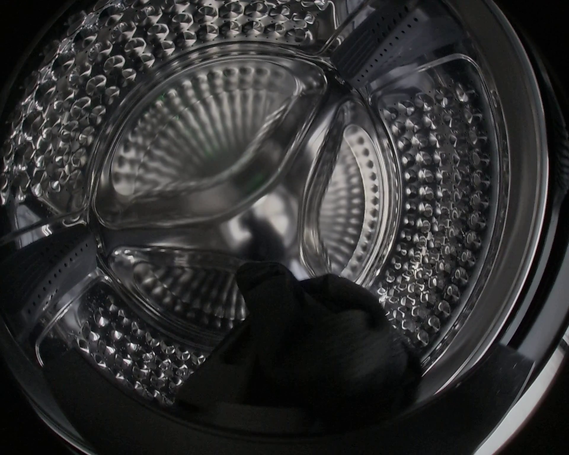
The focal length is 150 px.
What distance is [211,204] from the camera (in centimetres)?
17.0

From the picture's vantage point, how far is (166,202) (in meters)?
0.159

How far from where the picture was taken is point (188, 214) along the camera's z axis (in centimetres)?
16.6

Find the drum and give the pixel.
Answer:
(444, 207)

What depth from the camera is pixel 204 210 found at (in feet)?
0.558

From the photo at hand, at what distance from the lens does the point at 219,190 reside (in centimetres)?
16.8

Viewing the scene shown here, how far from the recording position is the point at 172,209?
0.162 metres
